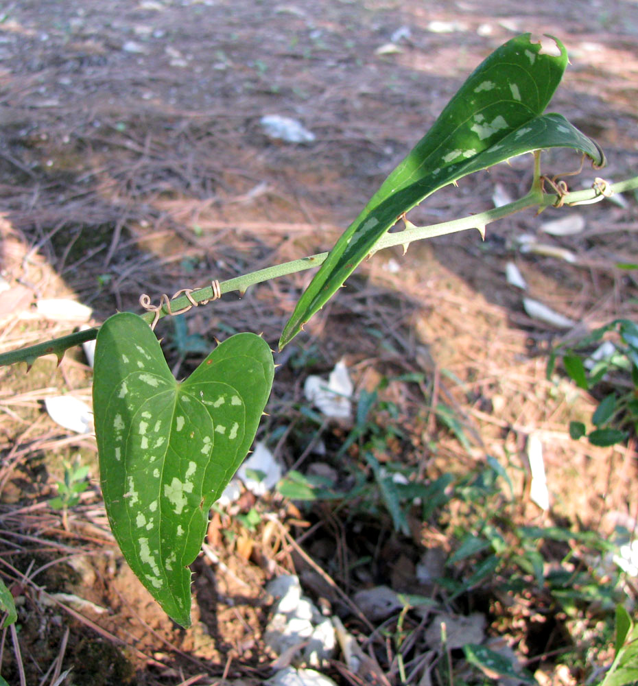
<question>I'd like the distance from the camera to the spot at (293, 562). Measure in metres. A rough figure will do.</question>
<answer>It's roughly 0.29 metres from the lens.</answer>
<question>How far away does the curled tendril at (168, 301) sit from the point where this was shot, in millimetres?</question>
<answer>The curled tendril at (168, 301) sits about 187 millimetres away.</answer>
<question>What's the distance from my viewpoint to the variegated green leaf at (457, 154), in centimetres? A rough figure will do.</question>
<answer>20 centimetres from the camera.</answer>
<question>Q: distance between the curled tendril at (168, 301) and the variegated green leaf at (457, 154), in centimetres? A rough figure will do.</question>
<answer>The distance is about 8 centimetres.</answer>
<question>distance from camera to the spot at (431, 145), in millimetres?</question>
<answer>200 millimetres, roughly.</answer>
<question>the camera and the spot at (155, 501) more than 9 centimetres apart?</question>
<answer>yes</answer>
